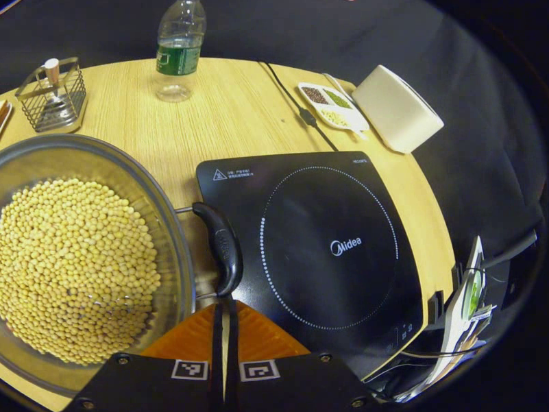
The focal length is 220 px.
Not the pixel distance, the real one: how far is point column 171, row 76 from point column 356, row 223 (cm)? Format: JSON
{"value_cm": 30.1}
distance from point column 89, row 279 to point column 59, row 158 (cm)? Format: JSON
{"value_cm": 13.2}
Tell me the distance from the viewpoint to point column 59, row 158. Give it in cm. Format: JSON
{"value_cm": 12.4}
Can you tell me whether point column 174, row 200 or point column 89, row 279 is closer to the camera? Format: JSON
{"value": "point column 89, row 279"}
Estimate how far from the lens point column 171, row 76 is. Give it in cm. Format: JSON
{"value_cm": 21.6}
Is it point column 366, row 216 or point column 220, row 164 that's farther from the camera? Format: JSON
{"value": "point column 366, row 216"}
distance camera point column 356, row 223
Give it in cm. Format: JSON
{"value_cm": 22.2}
